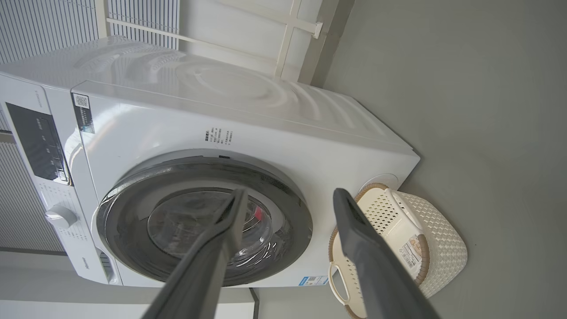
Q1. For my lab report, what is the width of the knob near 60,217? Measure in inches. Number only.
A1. 2.2

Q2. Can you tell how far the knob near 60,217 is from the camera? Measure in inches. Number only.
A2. 18.4

